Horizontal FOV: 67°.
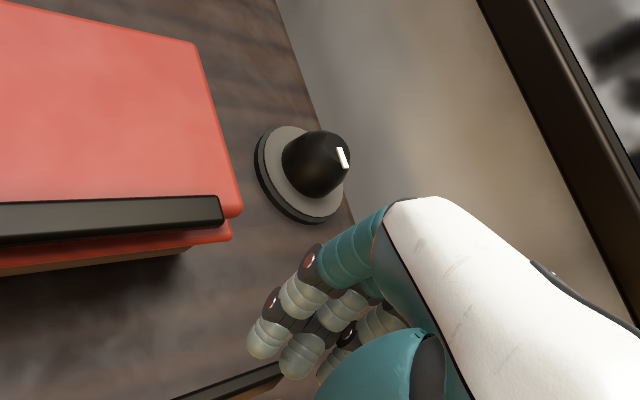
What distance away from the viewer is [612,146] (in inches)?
20.46

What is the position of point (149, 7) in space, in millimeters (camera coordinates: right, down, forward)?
(-177, -200, 502)

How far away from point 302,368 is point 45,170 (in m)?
0.180

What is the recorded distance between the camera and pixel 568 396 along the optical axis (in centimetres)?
7.0

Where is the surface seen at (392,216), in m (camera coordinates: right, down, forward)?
(0.020, 0.005, 0.136)

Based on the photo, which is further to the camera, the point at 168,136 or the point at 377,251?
the point at 168,136

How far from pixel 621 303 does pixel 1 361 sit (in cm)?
60.1

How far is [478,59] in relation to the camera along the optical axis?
2.178 ft

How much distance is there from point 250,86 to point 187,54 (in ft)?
0.614

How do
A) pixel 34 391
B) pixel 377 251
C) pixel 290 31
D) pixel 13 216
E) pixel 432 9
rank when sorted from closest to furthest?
pixel 377 251
pixel 13 216
pixel 34 391
pixel 432 9
pixel 290 31

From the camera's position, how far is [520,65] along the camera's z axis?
0.575 meters

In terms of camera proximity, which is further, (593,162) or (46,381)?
(593,162)

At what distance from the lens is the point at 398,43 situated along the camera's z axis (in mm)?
753

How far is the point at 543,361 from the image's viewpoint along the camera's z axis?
7.5cm

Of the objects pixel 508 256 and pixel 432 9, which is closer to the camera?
pixel 508 256

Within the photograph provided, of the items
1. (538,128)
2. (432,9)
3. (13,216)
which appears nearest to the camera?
(13,216)

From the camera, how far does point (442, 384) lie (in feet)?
0.295

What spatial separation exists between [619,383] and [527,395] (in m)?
0.013

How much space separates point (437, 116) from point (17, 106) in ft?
1.847

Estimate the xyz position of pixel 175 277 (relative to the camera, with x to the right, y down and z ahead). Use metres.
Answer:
(-0.119, 0.064, 0.397)

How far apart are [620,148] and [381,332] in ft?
1.578

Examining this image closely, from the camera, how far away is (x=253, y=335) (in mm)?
189

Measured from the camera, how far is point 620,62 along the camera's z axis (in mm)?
507
